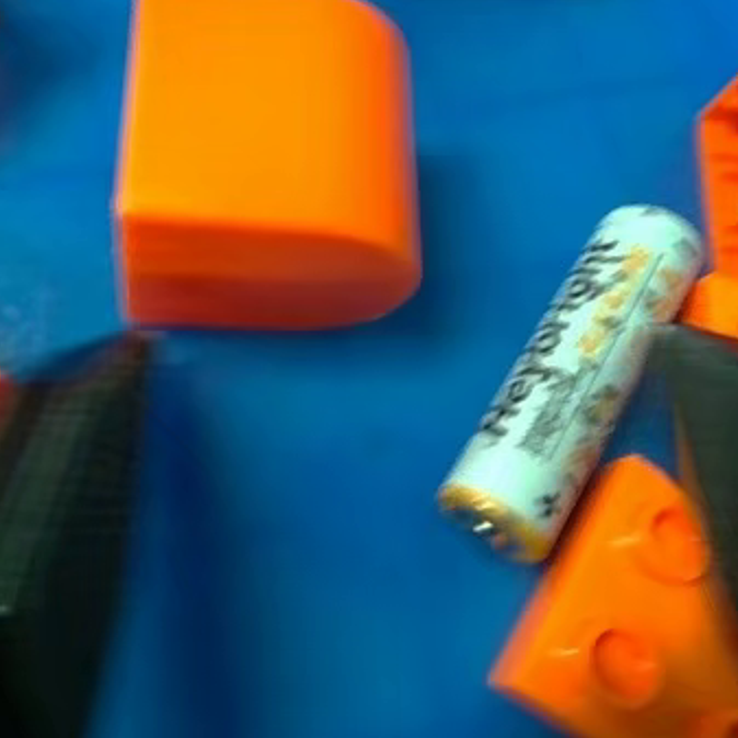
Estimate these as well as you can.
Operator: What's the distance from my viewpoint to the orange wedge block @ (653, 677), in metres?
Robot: Somewhere near 0.091 m.
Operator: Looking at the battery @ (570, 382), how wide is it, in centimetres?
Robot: Maybe 1.4 cm.
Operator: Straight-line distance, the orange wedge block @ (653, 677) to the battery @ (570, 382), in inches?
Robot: About 1.3 in, straight-line.
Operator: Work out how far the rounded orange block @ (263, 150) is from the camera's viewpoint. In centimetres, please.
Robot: 9.1 cm from the camera.
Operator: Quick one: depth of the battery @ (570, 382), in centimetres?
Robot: That's 10.2 cm.
